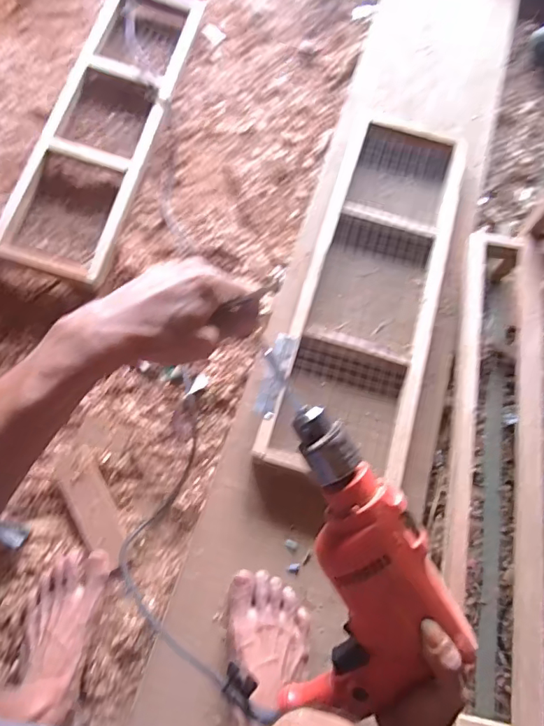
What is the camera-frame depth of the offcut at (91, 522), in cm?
64.8
